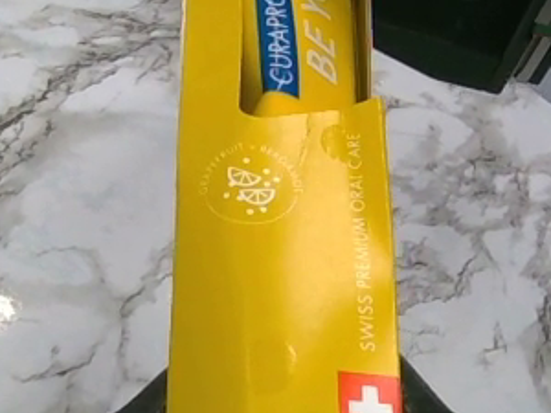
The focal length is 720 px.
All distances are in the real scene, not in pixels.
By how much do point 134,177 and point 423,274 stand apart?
0.158 metres

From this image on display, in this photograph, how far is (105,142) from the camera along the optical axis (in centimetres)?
36.6

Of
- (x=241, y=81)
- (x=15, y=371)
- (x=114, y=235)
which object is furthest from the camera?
(x=114, y=235)

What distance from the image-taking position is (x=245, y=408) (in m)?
0.102

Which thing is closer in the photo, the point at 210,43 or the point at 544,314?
the point at 210,43

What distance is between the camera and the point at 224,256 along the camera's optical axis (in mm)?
114

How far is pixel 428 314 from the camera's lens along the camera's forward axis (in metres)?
0.362

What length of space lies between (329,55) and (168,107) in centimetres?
26.5

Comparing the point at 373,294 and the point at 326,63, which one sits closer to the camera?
the point at 373,294

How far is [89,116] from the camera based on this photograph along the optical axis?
14.76 inches

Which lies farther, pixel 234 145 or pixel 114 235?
pixel 114 235

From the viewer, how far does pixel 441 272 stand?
0.390 meters

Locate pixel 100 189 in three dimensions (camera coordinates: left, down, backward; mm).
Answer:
(81, -7, -342)

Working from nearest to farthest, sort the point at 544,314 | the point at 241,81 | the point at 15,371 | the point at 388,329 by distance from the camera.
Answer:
the point at 388,329 → the point at 241,81 → the point at 15,371 → the point at 544,314

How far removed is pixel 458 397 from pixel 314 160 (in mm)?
242

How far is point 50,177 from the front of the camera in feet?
1.105

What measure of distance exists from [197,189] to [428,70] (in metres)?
0.109

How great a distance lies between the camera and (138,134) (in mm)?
379

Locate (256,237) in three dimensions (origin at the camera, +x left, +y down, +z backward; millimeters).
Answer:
(3, 5, -115)

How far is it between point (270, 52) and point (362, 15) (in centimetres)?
2.9

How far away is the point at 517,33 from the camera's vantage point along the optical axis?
0.624 feet

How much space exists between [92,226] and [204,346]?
0.752 ft

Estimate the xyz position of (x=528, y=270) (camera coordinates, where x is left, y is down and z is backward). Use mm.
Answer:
(-152, 38, -420)
